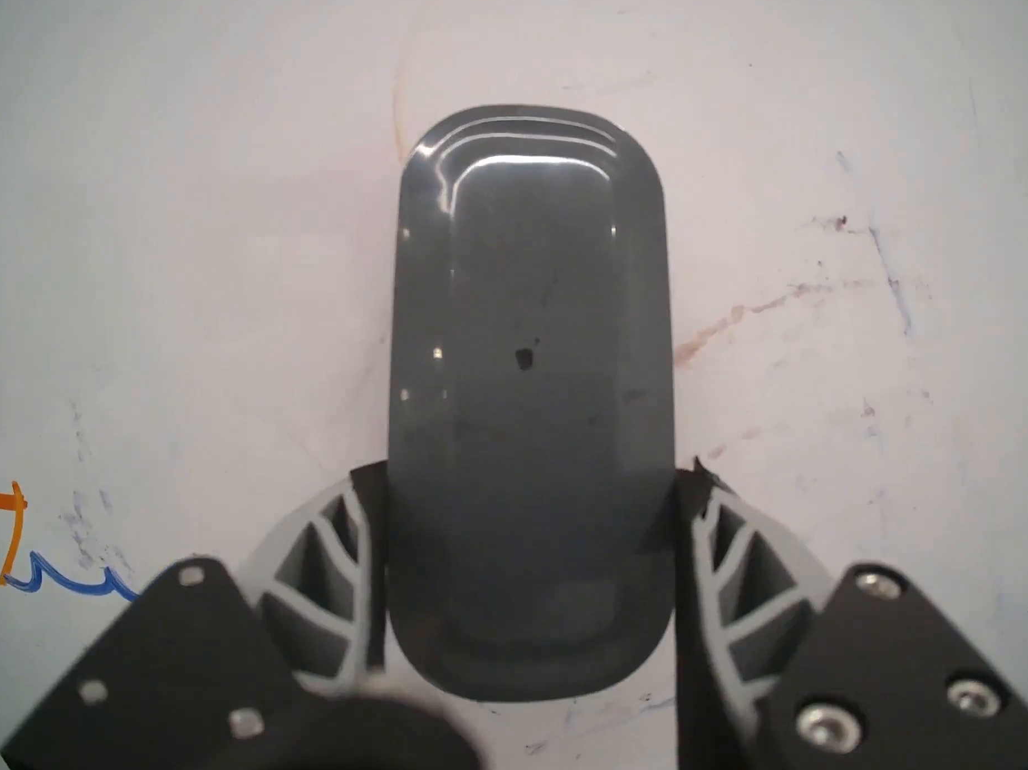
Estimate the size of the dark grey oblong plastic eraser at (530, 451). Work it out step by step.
True size ~ 12.7 cm
Endpoints: (528, 699), (534, 107)
Size in the image = sqrt((534 - 528)**2 + (699 - 107)**2) = 592 px
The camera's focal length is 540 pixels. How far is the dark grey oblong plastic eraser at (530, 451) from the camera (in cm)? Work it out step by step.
Distance from the camera = focal length * true size / size in the image = 540 * 12.7 / 592 = 11.6 cm
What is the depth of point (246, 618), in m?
0.07
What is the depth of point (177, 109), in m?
0.14
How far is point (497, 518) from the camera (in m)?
0.11
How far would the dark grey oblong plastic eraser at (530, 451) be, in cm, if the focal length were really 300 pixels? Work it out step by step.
Distance from the camera = focal length * true size / size in the image = 300 * 12.7 / 592 = 6.4 cm
